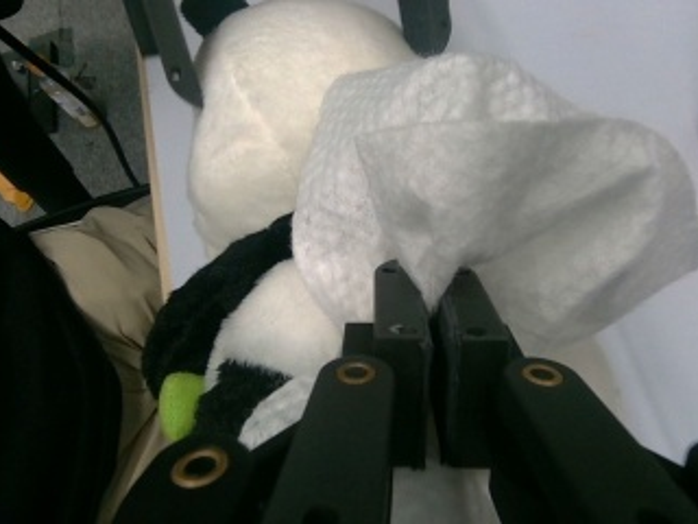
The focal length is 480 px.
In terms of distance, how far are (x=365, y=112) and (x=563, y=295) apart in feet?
0.217

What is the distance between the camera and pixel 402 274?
101 mm

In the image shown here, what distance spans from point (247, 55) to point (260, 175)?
4.2cm

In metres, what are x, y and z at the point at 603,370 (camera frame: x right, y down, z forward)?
(0.124, 0.053, 0.224)

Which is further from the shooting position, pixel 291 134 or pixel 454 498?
pixel 291 134

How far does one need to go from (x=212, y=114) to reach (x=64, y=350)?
0.258m

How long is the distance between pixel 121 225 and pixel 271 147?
30.2cm

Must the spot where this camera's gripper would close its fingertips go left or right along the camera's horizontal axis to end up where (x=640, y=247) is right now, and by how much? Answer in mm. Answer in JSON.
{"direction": "right", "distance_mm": 48}

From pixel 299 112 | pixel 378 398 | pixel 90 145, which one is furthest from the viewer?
pixel 90 145

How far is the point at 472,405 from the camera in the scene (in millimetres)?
76

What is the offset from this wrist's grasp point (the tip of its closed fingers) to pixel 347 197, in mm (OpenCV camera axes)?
(-15, -22, 3)

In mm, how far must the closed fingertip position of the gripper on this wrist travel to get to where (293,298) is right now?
30

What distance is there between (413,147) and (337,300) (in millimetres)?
39

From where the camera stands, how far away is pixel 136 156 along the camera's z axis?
1170 mm

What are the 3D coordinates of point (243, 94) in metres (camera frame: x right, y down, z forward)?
(-0.036, -0.057, 0.164)

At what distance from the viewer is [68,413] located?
1.077ft

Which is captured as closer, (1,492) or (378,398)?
(378,398)

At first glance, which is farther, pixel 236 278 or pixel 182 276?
pixel 182 276

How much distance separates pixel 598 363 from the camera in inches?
8.88

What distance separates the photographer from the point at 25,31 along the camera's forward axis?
1.370m

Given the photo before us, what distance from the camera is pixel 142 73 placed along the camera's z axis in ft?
1.119

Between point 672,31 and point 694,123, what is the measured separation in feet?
0.229

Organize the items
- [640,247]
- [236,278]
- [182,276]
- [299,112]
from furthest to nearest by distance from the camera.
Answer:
[182,276]
[299,112]
[236,278]
[640,247]

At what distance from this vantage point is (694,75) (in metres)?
0.275

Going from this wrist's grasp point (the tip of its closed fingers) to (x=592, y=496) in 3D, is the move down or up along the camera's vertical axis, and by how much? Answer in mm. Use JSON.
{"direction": "down", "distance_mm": 17}

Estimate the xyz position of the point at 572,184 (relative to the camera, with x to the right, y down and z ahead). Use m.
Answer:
(0.046, -0.016, 0.095)

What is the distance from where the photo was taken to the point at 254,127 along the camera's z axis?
0.536ft
